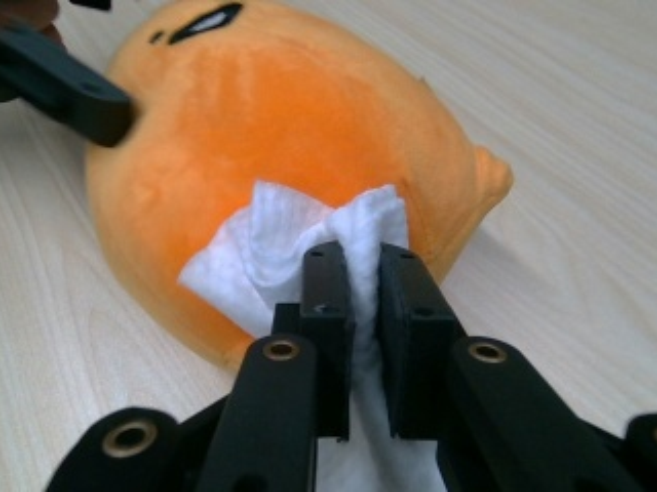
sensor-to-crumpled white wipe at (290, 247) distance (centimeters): 10
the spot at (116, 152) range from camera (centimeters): 14
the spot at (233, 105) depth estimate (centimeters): 13
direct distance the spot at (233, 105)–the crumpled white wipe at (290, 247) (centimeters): 5
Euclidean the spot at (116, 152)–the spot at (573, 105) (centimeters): 24
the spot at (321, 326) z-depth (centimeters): 7
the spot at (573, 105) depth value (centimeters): 26
